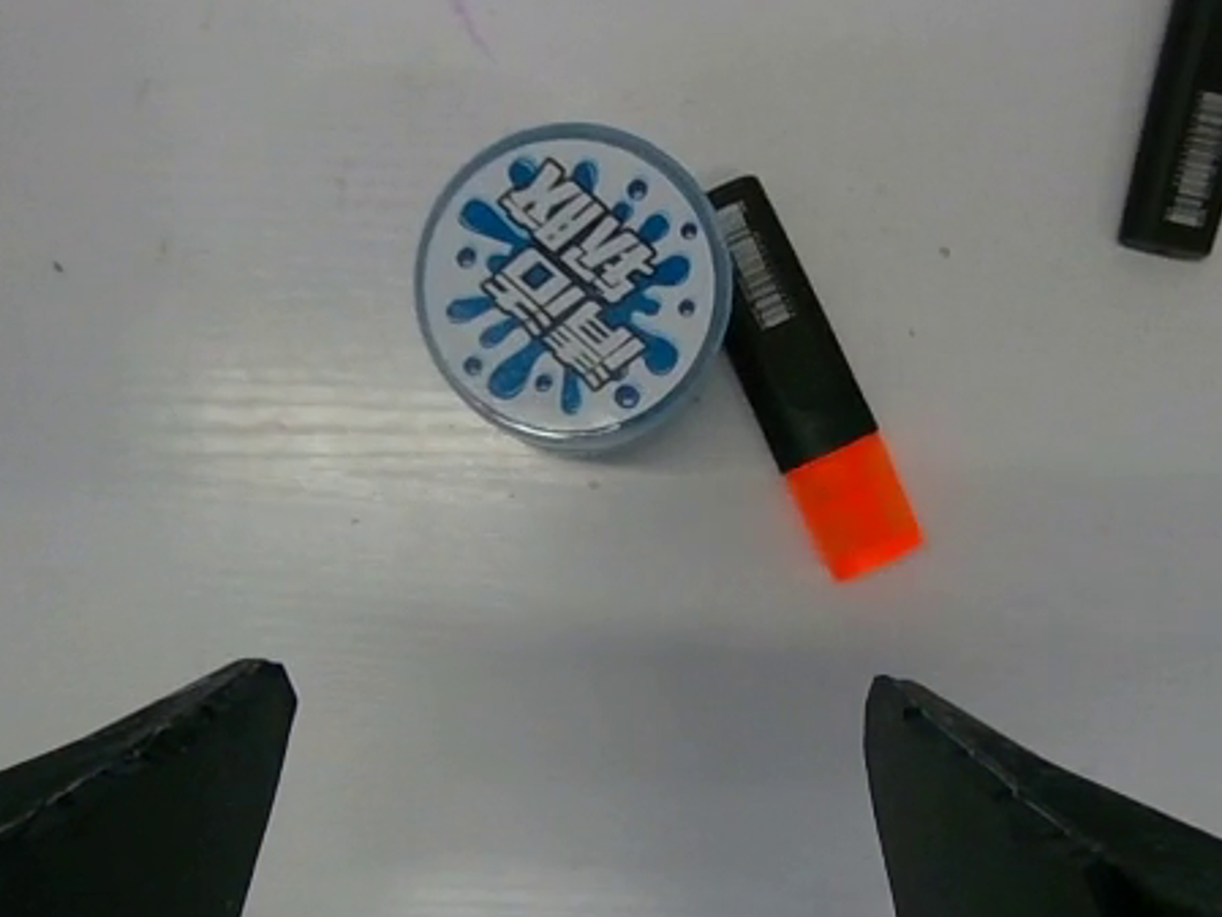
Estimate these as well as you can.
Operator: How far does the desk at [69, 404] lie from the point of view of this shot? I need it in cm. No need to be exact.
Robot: 28
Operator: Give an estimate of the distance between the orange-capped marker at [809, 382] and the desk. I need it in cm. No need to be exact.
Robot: 19
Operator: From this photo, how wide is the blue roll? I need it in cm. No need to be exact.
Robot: 6
